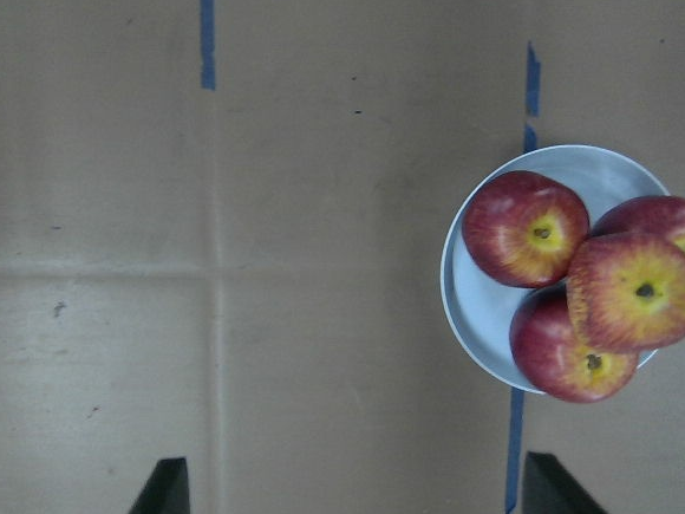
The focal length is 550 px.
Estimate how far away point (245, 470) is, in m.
0.43
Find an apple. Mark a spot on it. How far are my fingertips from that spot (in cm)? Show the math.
Where the fingertips would meet: pixel (352, 469), depth ~ 16.0 cm
Apple: pixel (526, 223), depth ~ 33.3 cm
Ahead = object depth - fingertip depth = 33.3 - 16.0 = 17.3 cm
Right of the fingertips ~ 11.9 cm
Down from the fingertips ~ -8.7 cm
Straight-line distance = sqrt(ahead**2 + right**2 + down**2) = sqrt(17.3**2 + 11.9**2 + (-8.7)**2) = 22.7 cm
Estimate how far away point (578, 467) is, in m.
0.43
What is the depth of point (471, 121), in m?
0.39
